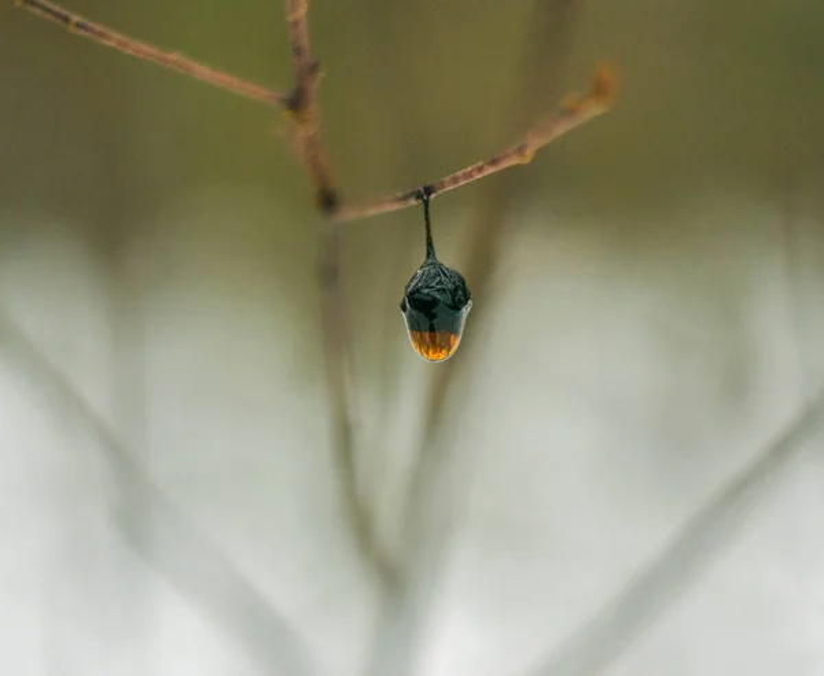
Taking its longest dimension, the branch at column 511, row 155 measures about 1.0 inches.
